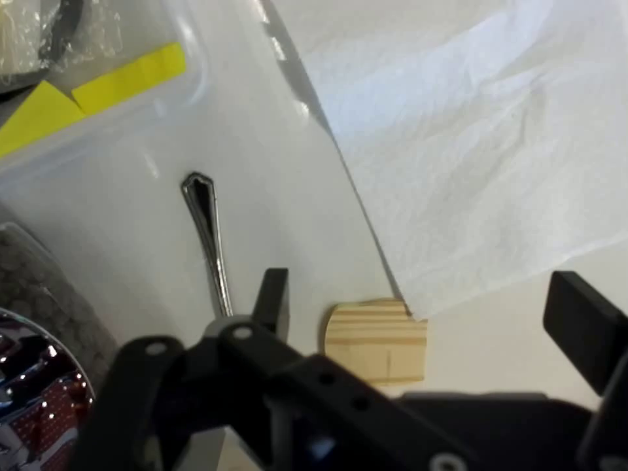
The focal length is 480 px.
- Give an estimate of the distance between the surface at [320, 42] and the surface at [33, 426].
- 23.7 cm
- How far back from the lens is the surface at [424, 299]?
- 31.3 cm
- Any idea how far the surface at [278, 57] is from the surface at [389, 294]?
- 16.4 cm
